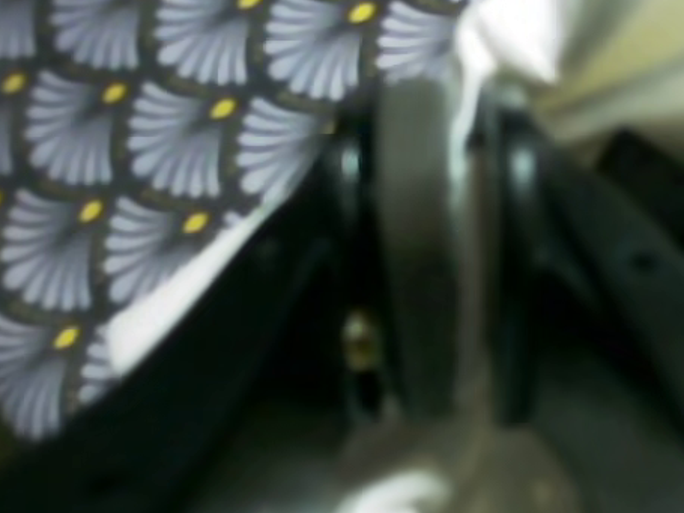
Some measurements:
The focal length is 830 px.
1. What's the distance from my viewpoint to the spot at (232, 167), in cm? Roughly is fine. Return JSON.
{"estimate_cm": 19}
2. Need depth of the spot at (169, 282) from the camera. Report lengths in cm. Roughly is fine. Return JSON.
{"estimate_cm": 19}
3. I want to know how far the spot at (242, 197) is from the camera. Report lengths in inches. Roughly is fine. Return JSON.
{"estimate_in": 8}
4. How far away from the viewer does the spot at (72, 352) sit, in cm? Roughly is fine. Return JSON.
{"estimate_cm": 20}
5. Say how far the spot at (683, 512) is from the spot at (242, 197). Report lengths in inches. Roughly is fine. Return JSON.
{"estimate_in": 6}
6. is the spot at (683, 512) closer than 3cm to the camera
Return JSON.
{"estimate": false}
